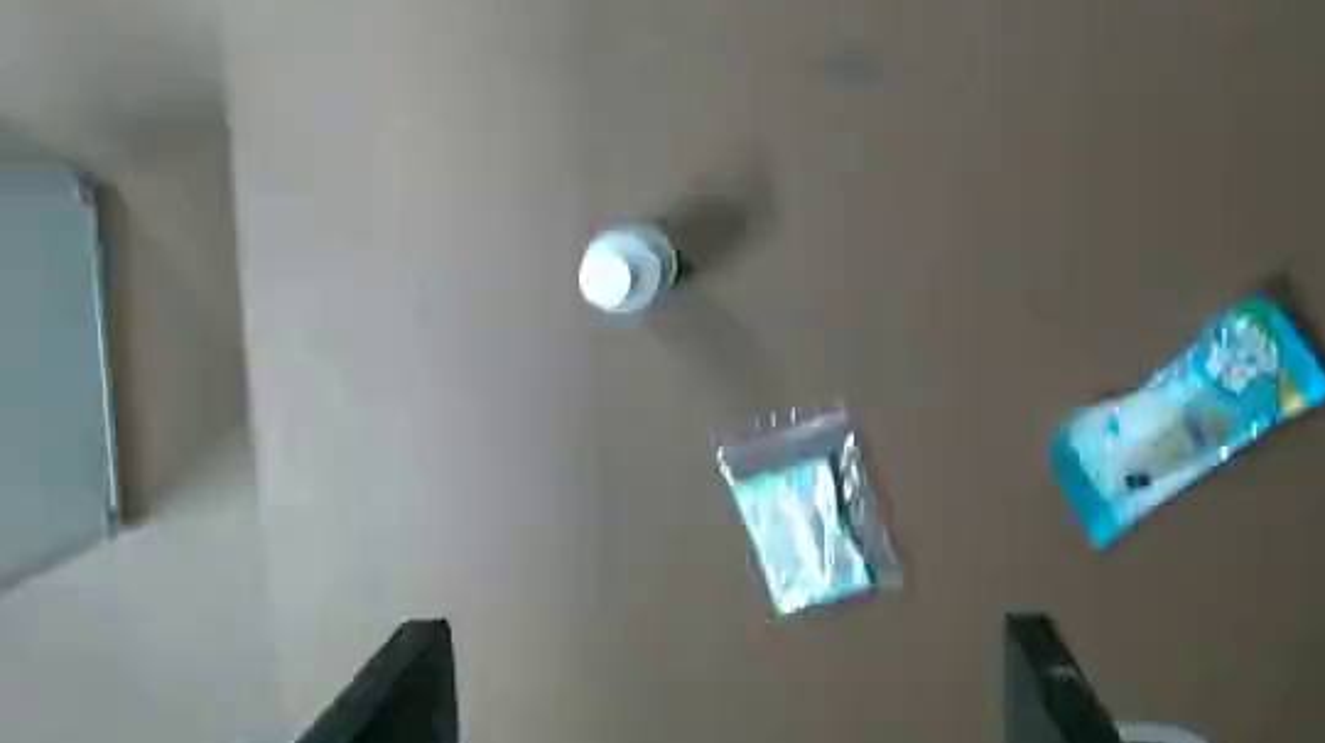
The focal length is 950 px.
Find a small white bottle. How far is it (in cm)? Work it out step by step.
Position in the image: (624, 268)
Edge pixels: (605, 230), (652, 305)
Span in the image = sqrt((652 - 605)^2 + (305 - 230)^2) = 89 px
True span ≈ 4.9 cm
Distance = focal length * true span / span in the image = 950 * 4.9 / 89 = 52.3 cm
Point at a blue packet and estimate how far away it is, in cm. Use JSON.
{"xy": [1196, 420], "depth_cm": 58.2}
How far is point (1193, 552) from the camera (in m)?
0.60
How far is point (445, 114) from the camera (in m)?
0.60
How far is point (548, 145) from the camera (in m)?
0.60
